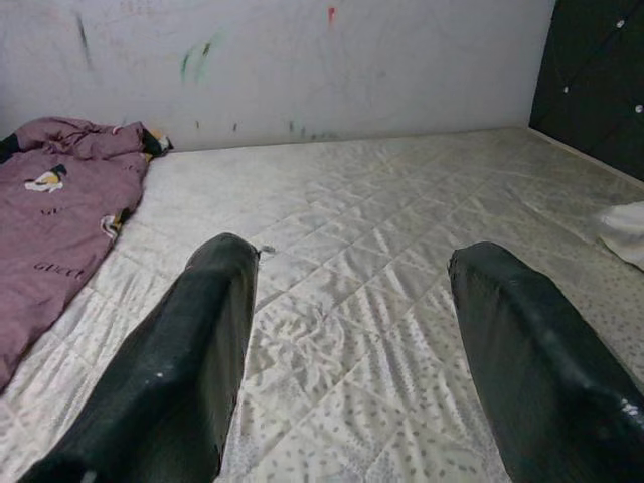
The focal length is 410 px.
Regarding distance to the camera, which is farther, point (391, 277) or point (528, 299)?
point (391, 277)

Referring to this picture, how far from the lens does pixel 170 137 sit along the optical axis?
1335 millimetres

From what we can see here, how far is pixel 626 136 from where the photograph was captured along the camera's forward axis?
1.042 meters

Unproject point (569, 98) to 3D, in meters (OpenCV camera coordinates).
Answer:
(0.746, -0.414, 1.221)

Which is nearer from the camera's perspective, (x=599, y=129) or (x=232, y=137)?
(x=599, y=129)

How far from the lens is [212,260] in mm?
81

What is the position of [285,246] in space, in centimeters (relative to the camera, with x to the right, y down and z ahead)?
(-7.1, 2.0, 82.3)

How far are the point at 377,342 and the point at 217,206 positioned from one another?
0.561 meters

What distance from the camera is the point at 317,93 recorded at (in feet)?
4.318

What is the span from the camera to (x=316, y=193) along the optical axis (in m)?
1.024

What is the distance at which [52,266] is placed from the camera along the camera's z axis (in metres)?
0.768

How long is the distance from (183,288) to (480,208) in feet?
3.107

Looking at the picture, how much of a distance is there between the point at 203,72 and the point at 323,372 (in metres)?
1.046

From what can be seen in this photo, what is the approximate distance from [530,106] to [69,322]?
1.471 m

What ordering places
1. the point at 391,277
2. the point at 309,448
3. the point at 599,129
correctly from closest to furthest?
the point at 309,448 < the point at 391,277 < the point at 599,129

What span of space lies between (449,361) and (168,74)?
114.9 cm

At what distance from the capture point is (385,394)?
51.5cm

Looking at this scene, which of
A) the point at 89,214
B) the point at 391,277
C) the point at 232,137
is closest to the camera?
the point at 391,277

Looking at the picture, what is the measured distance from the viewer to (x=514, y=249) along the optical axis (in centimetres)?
78.9

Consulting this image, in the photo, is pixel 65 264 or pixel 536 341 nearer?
pixel 536 341

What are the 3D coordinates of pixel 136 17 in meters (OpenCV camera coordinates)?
(-0.523, -0.622, 1.164)

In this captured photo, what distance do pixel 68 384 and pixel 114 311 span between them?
147mm

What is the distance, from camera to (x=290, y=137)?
1.374m
